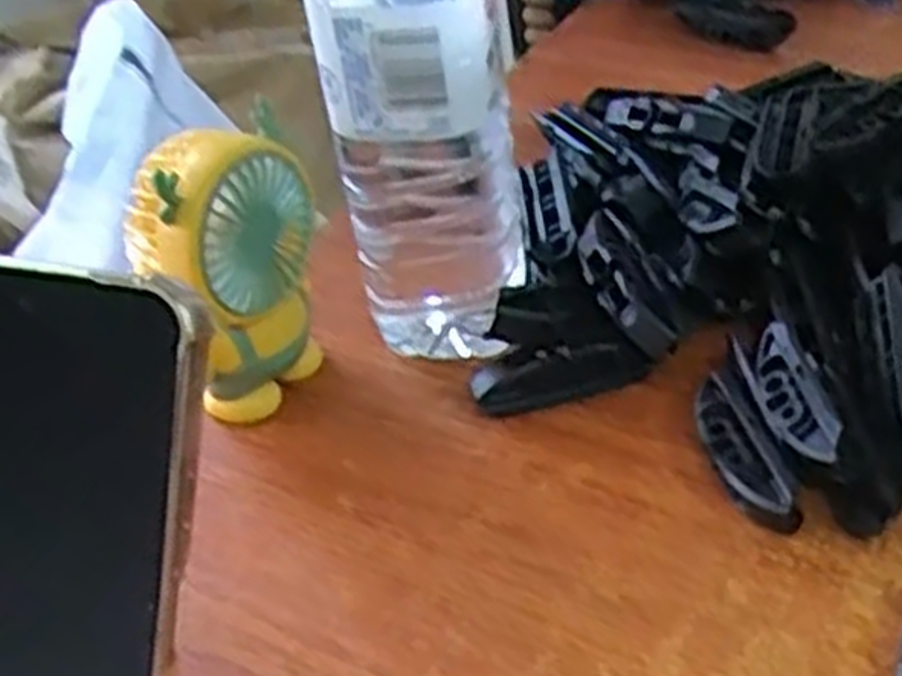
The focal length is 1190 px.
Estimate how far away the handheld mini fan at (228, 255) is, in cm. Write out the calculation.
Opposite edges: (216, 130), (230, 424)
True size: about 11.0 cm
Size in pixels = sqrt((230 - 216)^2 + (424 - 130)^2) = 294 px
Distance from the camera = focal length * true size / size in pixels = 1190 * 11.0 / 294 = 44.5 cm
